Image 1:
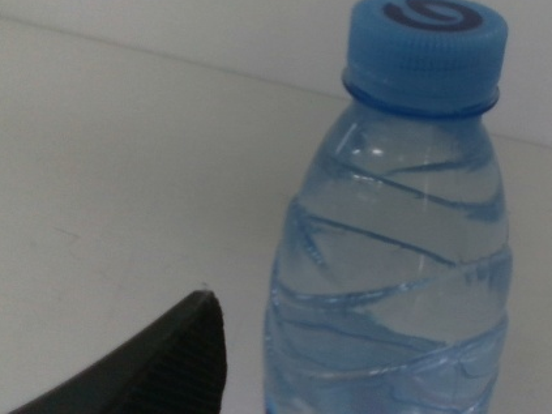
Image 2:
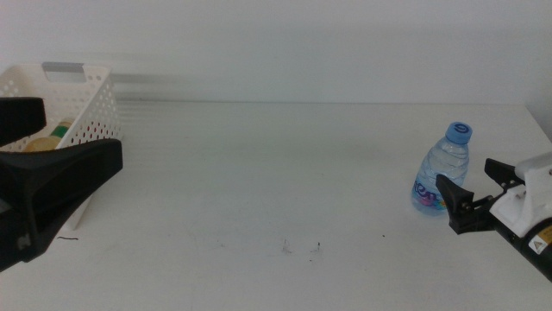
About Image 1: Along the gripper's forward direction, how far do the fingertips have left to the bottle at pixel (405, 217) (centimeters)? 20.3 centimetres
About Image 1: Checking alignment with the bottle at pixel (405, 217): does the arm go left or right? right
